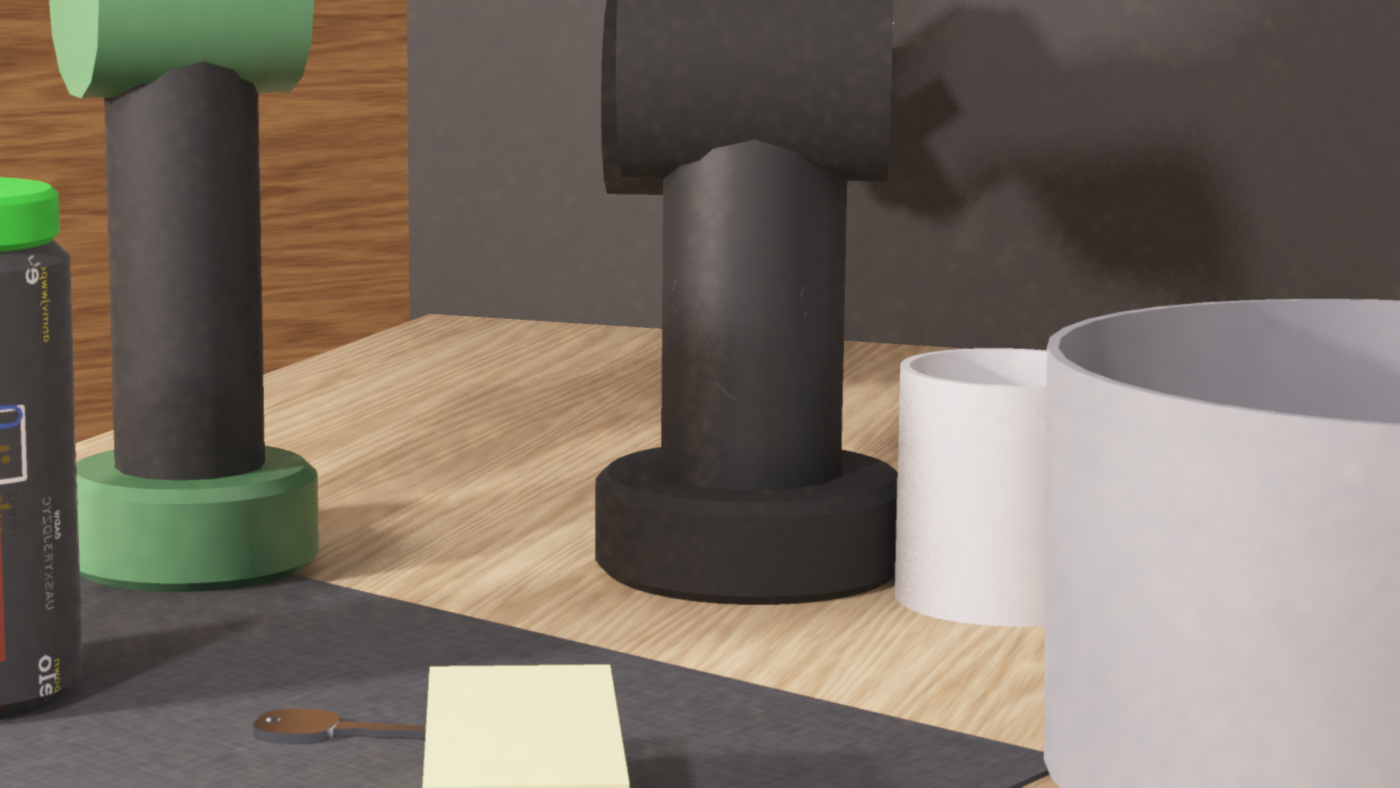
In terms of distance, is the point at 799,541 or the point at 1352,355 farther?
the point at 799,541

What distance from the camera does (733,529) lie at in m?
0.945

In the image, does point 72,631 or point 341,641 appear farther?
point 341,641

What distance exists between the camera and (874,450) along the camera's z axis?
120.3cm

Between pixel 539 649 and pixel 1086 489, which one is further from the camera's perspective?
pixel 539 649

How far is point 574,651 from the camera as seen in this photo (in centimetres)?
88.9

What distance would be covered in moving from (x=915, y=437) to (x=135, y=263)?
0.871ft

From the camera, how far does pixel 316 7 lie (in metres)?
4.671

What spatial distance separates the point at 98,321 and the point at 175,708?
3781 millimetres

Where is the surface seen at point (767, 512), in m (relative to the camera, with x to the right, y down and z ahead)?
(0.022, 0.039, 0.945)

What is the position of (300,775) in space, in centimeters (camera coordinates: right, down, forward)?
(-10.7, 10.2, 76.8)

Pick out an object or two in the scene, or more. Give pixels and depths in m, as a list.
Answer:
- key [322,727]: 0.799 m

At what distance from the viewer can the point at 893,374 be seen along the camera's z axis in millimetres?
1379

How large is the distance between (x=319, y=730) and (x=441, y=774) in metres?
0.132

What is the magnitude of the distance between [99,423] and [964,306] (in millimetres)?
3281

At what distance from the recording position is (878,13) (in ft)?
3.042

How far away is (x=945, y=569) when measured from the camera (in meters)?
0.934

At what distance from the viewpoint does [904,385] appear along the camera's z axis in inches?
37.19
